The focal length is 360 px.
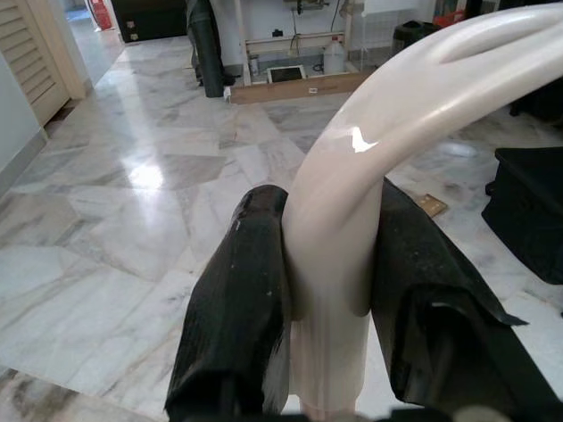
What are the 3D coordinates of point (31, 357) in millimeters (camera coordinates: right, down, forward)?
(-667, 390, 970)

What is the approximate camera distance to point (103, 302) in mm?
1092

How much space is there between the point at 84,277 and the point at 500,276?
1281mm

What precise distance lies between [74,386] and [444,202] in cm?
128.1

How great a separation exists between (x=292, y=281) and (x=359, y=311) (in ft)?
0.07

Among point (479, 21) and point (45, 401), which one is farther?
point (45, 401)

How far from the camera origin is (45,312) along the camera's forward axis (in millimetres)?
1081

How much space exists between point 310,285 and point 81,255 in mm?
1390

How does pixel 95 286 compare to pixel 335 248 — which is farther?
pixel 95 286

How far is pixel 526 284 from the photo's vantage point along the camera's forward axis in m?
1.01

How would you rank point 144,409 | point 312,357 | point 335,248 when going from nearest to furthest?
point 335,248 → point 312,357 → point 144,409

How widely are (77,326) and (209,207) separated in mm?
600

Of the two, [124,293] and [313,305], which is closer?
[313,305]

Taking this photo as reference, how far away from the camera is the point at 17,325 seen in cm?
105.3

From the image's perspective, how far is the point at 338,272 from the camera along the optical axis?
0.07 metres

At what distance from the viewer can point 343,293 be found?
7.6 cm

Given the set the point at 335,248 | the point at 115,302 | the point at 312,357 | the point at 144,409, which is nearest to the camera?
the point at 335,248

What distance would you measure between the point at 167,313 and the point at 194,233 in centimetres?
34.2

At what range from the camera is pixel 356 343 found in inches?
3.63

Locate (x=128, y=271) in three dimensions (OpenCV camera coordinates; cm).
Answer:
(-50.1, 19.9, 118.3)

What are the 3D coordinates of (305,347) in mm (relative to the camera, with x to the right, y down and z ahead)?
(6, 32, 86)

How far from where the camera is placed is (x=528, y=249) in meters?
1.04

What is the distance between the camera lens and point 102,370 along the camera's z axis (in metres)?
0.92
